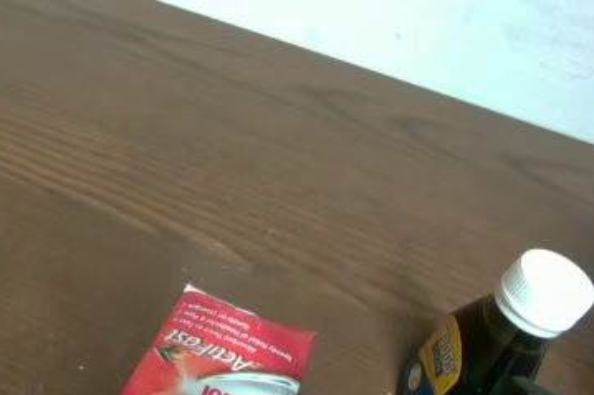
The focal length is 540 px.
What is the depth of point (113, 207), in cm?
34.6
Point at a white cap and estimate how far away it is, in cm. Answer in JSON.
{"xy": [546, 295], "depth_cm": 20.3}
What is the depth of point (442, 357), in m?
0.247
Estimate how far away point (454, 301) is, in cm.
34.8
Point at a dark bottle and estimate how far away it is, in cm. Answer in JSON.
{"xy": [488, 344], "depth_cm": 22.1}
